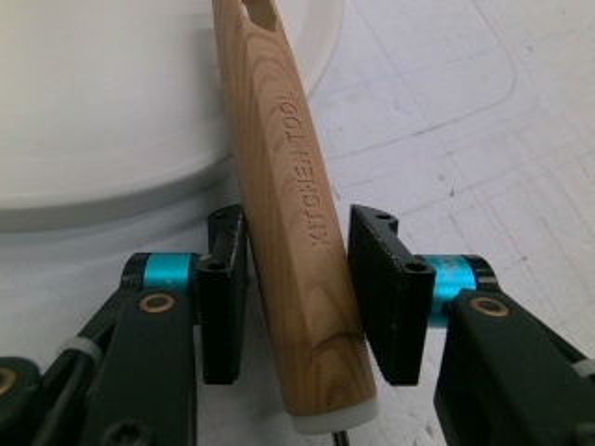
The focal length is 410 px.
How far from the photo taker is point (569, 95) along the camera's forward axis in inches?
7.76

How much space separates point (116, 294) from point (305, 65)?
0.302ft

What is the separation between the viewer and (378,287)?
0.258 feet

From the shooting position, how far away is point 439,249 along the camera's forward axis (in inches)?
5.37

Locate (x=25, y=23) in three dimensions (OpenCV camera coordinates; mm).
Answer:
(-72, -53, 100)

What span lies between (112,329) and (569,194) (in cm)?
17.7

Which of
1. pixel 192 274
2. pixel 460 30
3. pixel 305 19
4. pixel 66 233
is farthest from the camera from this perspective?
pixel 460 30

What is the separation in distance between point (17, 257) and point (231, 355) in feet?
0.195

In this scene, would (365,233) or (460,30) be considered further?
(460,30)

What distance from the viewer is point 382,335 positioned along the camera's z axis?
0.252 feet

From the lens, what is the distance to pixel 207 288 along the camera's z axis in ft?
0.222

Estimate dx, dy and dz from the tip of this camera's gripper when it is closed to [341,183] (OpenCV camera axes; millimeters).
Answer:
(15, -20, 18)

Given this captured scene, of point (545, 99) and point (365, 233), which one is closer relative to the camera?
point (365, 233)

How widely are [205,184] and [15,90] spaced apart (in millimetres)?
52

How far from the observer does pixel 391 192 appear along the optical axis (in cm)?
13.8

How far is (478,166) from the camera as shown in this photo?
158mm

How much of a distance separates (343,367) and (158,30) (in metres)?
0.103

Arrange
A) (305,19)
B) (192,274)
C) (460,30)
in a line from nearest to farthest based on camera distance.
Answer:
(192,274), (305,19), (460,30)

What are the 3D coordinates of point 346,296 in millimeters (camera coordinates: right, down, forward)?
(10, 15, 83)

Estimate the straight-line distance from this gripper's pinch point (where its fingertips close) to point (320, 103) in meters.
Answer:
0.057

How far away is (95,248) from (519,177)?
15.4cm

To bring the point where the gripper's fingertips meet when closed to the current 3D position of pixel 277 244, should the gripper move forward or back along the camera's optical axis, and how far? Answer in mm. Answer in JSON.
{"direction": "back", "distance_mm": 30}

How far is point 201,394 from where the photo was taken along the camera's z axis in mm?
95

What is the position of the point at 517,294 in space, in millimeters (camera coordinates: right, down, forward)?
(73, 24, 142)

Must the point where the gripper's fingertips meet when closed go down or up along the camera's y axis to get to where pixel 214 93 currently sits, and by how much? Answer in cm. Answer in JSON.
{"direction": "up", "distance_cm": 4.4}

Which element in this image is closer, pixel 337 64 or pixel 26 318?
pixel 26 318

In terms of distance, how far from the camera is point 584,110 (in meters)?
0.197
